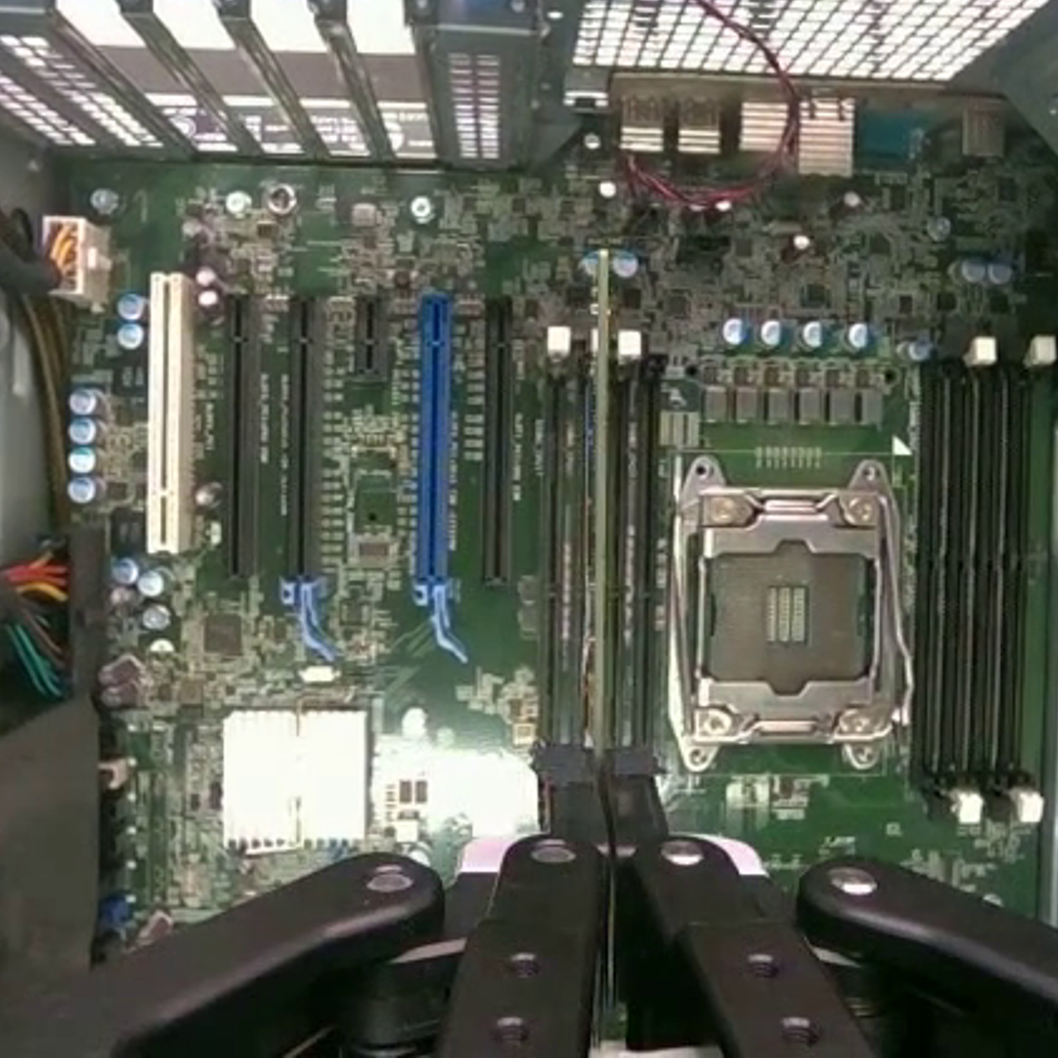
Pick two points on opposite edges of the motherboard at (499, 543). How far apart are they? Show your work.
Actual span ≈ 30.4 cm
Edges: (115, 551), (1045, 534)
Span in pixels = sqrt((1045 - 115)^2 + (551 - 534)^2) = 930 px
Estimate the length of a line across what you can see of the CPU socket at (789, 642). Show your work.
Actual span ≈ 8.2 cm
Edges: (789, 488), (789, 740)
Span in pixels = 740 - 488 = 252 px
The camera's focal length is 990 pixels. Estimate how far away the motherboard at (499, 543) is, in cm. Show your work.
Distance from the camera = focal length * actual span / span in pixels = 990 * 30.4 / 930 = 32.4 cm
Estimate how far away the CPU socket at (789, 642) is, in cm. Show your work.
Distance from the camera = focal length * actual span / span in pixels = 990 * 8.2 / 252 = 32.2 cm
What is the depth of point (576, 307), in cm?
32.2
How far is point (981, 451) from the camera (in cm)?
32.9
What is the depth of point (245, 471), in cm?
31.2
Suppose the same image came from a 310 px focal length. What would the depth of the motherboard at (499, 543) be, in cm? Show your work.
Distance from the camera = focal length * actual span / span in pixels = 310 * 30.4 / 930 = 10.1 cm
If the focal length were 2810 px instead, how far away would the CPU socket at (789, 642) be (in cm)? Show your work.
Distance from the camera = focal length * actual span / span in pixels = 2810 * 8.2 / 252 = 91.4 cm
